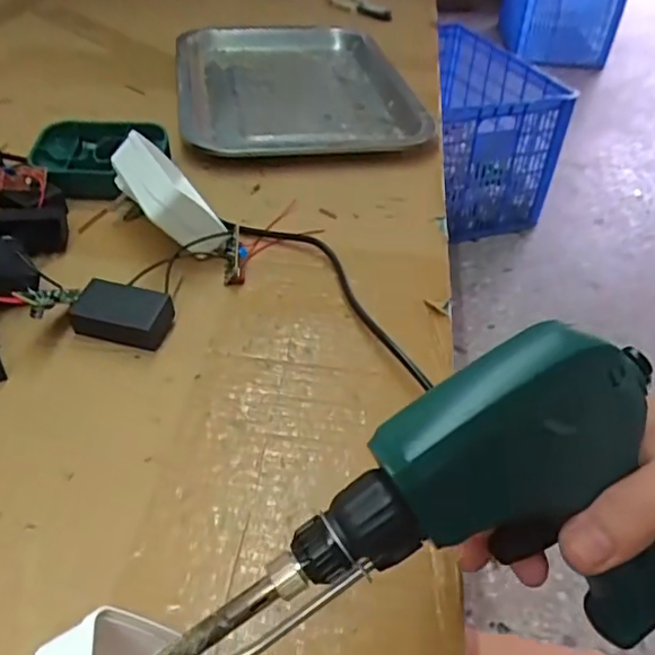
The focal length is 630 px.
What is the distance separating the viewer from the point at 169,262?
0.375 m

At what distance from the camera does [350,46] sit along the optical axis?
0.727 metres

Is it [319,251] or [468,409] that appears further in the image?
[319,251]

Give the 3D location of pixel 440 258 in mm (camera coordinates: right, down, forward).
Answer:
(77, -47, 428)

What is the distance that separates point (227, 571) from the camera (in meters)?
0.249

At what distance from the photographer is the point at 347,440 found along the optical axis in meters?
0.298

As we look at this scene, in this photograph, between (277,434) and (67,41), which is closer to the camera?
(277,434)

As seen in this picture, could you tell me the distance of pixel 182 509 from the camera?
26.8 cm

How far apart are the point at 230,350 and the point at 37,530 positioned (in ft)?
0.421

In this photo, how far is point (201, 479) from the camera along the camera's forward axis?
0.917 feet

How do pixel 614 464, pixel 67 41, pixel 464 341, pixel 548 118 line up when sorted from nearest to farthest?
1. pixel 614 464
2. pixel 67 41
3. pixel 464 341
4. pixel 548 118

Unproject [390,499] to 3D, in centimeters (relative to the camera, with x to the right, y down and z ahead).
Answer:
(1.9, 5.1, 18.8)

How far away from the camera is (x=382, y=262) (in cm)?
40.8

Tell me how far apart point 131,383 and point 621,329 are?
1.584 meters

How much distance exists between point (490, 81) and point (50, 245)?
2.395 metres

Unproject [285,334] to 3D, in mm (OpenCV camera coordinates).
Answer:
(-24, 4, 352)

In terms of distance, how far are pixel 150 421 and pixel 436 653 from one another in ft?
0.533

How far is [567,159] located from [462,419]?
2.325 m

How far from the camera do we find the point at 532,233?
2.013 meters

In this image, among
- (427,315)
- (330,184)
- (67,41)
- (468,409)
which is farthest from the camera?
(67,41)

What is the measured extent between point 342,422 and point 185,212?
0.160 metres

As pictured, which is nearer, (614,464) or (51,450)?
(614,464)

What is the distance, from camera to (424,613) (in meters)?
0.236
